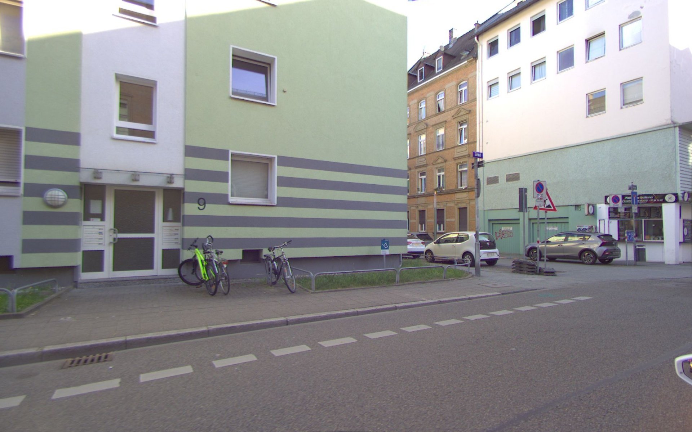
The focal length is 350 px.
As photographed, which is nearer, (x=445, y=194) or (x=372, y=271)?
(x=372, y=271)

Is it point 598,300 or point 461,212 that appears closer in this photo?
point 598,300

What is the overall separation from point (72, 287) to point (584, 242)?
62.8ft

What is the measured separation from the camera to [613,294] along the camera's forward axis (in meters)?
7.86

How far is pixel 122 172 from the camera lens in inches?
322

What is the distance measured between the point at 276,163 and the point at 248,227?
1.91 metres

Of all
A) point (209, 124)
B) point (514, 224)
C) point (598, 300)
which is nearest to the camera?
point (598, 300)

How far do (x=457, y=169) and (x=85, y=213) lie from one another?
25.3m

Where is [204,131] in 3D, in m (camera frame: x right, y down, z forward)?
(-3.68, -2.14, 9.03)

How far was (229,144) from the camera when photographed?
9374 millimetres

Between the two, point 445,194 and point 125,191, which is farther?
point 445,194

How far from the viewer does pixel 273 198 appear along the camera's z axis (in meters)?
10.0

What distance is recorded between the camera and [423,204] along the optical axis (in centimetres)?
3137

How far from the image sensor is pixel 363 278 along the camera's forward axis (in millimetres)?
9323

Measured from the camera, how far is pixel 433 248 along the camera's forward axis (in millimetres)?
17043

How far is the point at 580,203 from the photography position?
2019cm

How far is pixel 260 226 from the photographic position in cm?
976

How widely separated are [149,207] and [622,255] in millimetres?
18879

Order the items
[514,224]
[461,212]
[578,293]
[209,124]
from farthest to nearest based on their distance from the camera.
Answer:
[461,212] → [514,224] → [209,124] → [578,293]

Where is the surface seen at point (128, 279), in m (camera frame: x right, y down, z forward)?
(-5.13, 1.38, 8.28)

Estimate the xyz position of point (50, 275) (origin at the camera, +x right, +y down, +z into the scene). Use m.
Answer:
(-6.06, 1.12, 7.22)

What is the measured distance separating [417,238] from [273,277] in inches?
457

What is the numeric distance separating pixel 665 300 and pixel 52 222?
12.7 meters
